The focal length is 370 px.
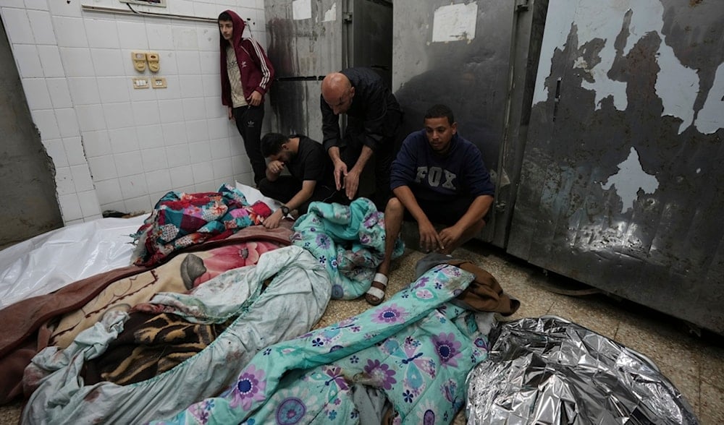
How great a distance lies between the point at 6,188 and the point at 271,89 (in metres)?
1.90

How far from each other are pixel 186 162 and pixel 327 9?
161cm

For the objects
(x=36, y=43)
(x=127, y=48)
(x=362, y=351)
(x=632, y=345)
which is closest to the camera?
(x=362, y=351)

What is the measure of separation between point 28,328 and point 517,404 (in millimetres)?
1755

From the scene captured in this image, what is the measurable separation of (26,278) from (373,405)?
1.82 m

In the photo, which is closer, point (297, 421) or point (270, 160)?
point (297, 421)

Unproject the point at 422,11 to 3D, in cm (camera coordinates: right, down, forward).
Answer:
(33, -112, 204)

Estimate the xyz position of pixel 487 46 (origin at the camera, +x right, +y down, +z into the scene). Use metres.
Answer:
(0.63, -0.83, 1.84)

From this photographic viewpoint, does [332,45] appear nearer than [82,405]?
No

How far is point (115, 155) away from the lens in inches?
104

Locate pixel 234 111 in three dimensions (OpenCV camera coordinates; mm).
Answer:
(-1041, -828, 3025)

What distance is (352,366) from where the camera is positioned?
1241mm

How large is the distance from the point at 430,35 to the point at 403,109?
45cm

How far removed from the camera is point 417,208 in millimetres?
1901

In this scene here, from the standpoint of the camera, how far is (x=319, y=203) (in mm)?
2047

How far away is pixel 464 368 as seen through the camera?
1.31 m

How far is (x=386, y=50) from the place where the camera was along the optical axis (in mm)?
2805

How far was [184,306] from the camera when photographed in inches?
58.0

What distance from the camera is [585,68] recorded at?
1565mm

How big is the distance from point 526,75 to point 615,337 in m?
1.25

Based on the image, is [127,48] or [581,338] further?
[127,48]

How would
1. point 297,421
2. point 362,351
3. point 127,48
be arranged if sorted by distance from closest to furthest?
point 297,421, point 362,351, point 127,48

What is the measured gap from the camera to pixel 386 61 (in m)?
2.85
